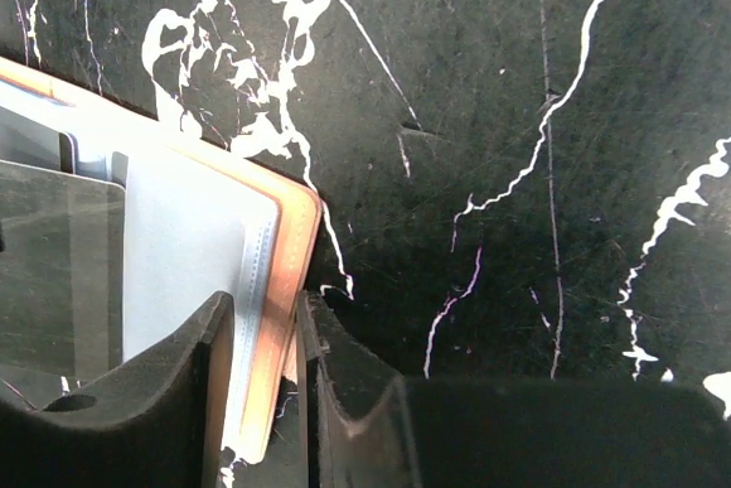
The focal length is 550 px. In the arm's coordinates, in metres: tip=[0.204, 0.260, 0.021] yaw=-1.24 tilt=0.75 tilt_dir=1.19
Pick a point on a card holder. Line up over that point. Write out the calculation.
Card holder: pixel (197, 233)
Spot straight below the gripper: (271, 296)
Offset right in the image ~ -0.026 m
Offset up in the image ~ 0.013 m
Image right, in the arm's axes = (cos(yaw), sin(yaw)) = (cos(-1.24), sin(-1.24)) = (0.325, -0.946)
Image up, in the arm's axes = (-sin(yaw), cos(yaw)) = (0.946, 0.325)
Move = offset right * image right + offset up * image up = -0.026 * (0.325, -0.946) + 0.013 * (0.946, 0.325) = (0.004, 0.029) m
New position = tip + move = (0.204, 0.260) + (0.004, 0.029) = (0.208, 0.289) m
Distance to move = sqrt(0.004**2 + 0.029**2) = 0.029 m
Lined up before moving (within 0.02 m)? 0.029 >= 0.02, so no
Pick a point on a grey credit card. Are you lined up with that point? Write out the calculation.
Grey credit card: pixel (46, 271)
Spot straight below the gripper: (271, 296)
Offset right in the image ~ -0.083 m
Offset up in the image ~ -0.008 m, after correcting for the viewing angle (in raw pixels, the point is above the landing spot)
Image right, in the arm's axes = (cos(yaw), sin(yaw)) = (cos(-1.24), sin(-1.24)) = (0.325, -0.946)
Image up, in the arm's axes = (-sin(yaw), cos(yaw)) = (0.946, 0.325)
Move = offset right * image right + offset up * image up = -0.083 * (0.325, -0.946) + (-0.008) * (0.946, 0.325) = (-0.035, 0.076) m
New position = tip + move = (0.204, 0.260) + (-0.035, 0.076) = (0.169, 0.336) m
Distance to move = sqrt((-0.035)**2 + 0.076**2) = 0.084 m
Lined up (within 0.02 m)? 0.084 >= 0.02, so no
